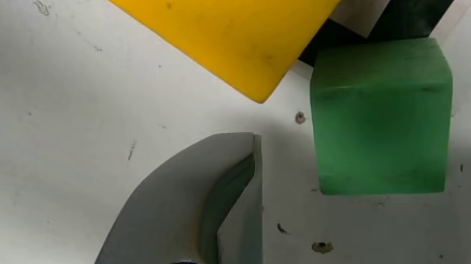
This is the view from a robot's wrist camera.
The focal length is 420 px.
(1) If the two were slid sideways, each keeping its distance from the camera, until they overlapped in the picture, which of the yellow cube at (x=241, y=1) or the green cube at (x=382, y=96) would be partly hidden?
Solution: The green cube
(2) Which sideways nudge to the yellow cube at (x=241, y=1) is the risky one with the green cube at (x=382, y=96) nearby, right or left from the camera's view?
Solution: Right
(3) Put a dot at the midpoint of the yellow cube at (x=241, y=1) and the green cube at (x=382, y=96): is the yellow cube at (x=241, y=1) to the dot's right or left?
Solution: Left
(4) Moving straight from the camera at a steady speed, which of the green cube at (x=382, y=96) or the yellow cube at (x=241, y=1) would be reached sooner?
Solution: The yellow cube
